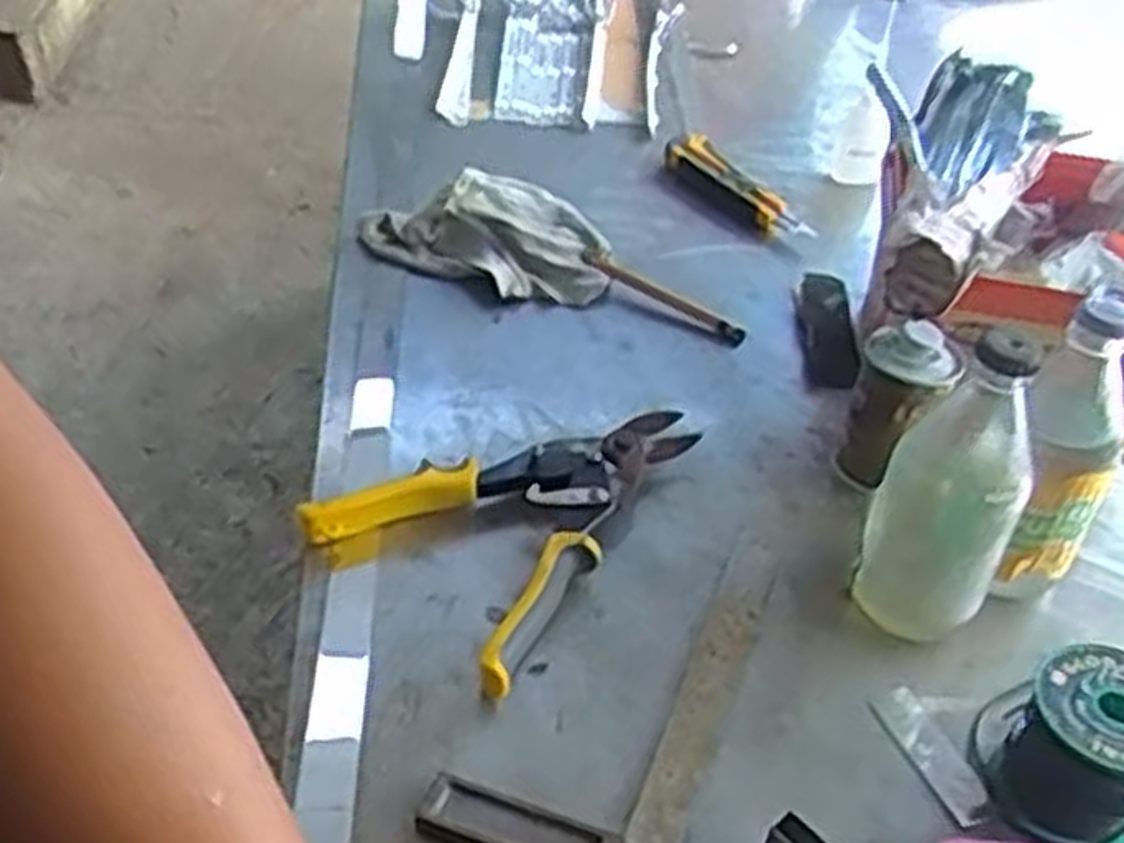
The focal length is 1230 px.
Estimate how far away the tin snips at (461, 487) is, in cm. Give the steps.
Edges: (701, 433), (480, 685)
Physical size parallel to the image plane ≈ 18.9 cm
Apparent size = √((701 − 480)² + (685 − 433)²) = 335 px
Depth = focal length × physical size ÷ apparent size = 1230 × 18.9 ÷ 335 = 69.4 cm
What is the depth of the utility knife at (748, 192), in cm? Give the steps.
Edges: (681, 137), (808, 236)
Physical size parallel to the image plane ≈ 13.0 cm
Apparent size = √((808 − 681)² + (236 − 137)²) = 161 px
Depth = focal length × physical size ÷ apparent size = 1230 × 13.0 ÷ 161 = 99.3 cm
